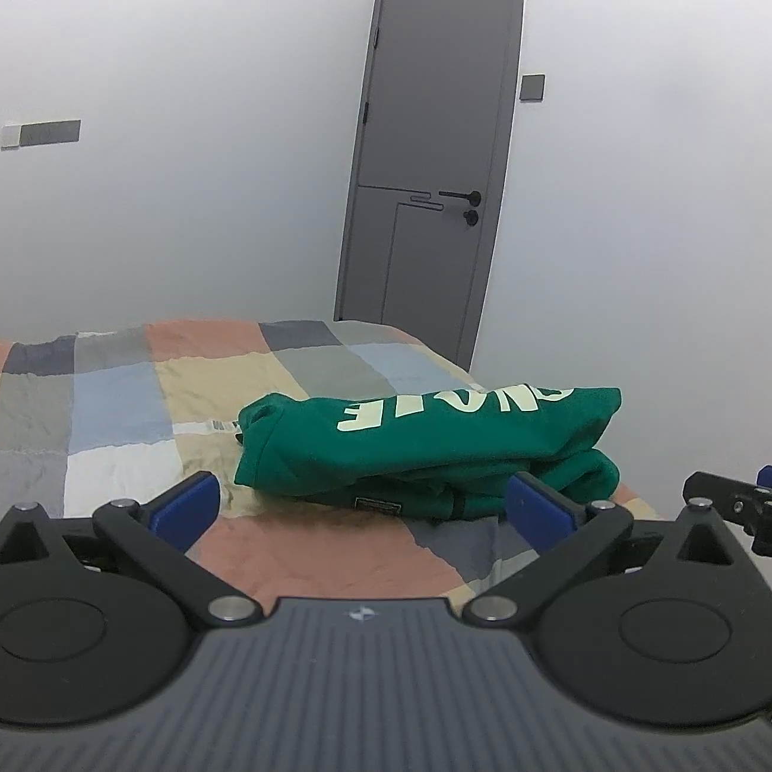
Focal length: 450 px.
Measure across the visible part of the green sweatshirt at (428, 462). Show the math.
Real span ~ 16.5 cm
Opposite edges: (426, 394), (430, 518)
Span in the image = sqrt((430 - 426)**2 + (518 - 394)**2) = 124 px
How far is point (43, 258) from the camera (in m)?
1.425
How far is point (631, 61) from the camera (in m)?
0.823
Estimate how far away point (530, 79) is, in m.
1.119
